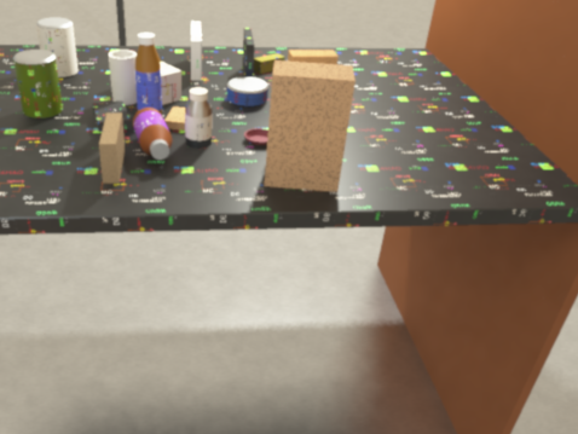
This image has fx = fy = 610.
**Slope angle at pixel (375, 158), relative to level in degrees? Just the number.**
0

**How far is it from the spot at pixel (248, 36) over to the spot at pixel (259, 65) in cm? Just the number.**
9

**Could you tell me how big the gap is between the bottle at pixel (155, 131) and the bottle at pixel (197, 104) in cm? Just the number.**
3

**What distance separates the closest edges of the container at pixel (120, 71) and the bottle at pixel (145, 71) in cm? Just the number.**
4

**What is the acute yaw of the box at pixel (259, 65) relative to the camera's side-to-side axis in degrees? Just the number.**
40

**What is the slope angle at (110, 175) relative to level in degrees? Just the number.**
90

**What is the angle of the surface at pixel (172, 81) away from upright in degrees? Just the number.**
0

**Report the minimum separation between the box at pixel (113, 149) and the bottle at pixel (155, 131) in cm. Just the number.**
2

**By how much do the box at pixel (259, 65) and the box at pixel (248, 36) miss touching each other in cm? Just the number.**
1

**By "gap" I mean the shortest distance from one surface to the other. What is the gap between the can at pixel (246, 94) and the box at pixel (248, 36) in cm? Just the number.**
3

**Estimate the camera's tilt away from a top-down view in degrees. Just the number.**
58

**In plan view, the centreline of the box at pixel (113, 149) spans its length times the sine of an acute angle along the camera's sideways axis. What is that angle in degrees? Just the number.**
11

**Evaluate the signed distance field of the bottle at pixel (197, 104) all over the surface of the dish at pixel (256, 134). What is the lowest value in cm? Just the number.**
6

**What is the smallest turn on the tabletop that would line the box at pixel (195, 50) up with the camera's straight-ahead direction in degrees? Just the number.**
11

